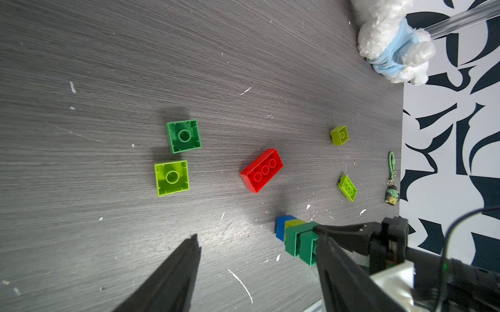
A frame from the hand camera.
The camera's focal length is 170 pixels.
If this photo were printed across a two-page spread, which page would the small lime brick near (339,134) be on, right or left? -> right
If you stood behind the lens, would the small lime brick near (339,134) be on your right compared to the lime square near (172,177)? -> yes
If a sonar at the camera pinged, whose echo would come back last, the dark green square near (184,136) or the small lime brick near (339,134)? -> the small lime brick
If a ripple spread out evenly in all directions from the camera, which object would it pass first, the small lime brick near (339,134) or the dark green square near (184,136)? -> the dark green square
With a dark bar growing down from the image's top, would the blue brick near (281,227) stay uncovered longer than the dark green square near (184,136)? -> yes
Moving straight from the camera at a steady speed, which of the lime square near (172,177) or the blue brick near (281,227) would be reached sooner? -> the lime square
